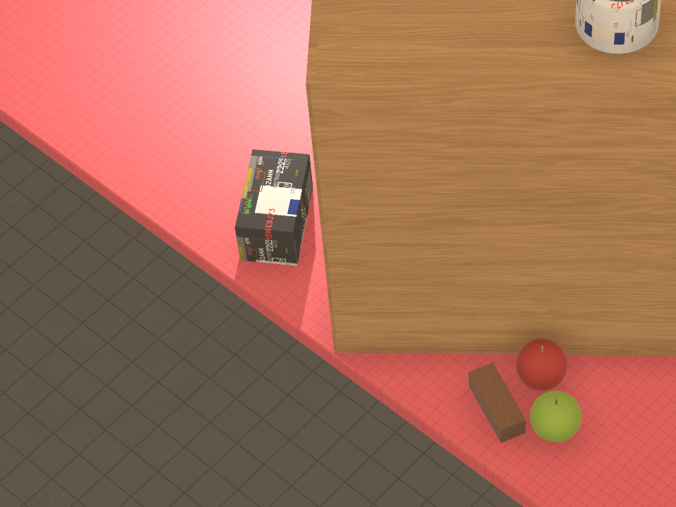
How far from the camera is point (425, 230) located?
249.0cm

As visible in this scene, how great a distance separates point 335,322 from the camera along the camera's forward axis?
2.649 metres

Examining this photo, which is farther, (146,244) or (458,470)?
(146,244)

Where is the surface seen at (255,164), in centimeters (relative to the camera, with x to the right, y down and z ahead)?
(-10.4, -11.2, 279.0)

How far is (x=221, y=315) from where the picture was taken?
362.3 cm

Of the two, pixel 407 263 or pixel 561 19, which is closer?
pixel 561 19

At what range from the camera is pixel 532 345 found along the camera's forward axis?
2627 mm

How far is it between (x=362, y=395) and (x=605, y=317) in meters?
0.956

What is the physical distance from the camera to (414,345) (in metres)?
2.682

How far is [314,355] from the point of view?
140.40 inches

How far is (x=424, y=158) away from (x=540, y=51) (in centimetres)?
17.8

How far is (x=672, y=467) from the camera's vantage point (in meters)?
2.583

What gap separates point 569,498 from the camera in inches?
101.04

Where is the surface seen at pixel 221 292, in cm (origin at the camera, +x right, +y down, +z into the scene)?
(-19.2, 6.4, 365.0)

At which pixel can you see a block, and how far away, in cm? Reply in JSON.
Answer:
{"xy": [496, 402], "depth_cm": 261.4}

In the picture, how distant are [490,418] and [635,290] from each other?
0.757 ft

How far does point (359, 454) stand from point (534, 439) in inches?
34.13
